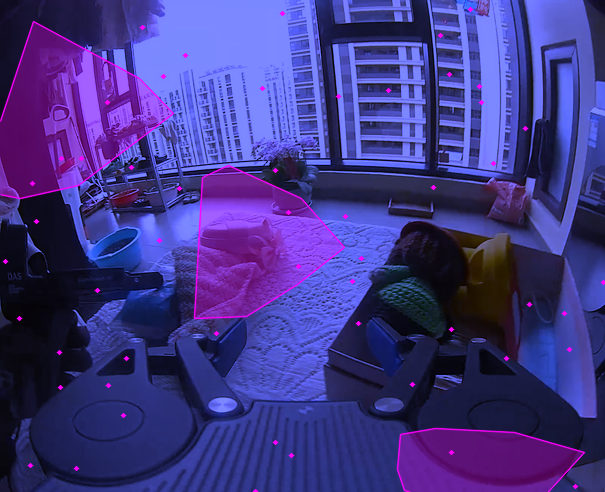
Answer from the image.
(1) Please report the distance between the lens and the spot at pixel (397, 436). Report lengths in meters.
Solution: About 0.05 m.
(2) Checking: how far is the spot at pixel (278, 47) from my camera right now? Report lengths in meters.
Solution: About 1.62 m.
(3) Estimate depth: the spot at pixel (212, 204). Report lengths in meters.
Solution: About 2.16 m.
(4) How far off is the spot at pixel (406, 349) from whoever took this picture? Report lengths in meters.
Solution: About 0.09 m.
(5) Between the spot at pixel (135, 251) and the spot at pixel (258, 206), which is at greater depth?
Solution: The spot at pixel (258, 206).
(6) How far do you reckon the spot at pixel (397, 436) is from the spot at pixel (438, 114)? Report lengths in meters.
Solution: About 1.94 m.
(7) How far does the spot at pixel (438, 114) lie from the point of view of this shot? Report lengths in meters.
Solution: About 1.52 m.
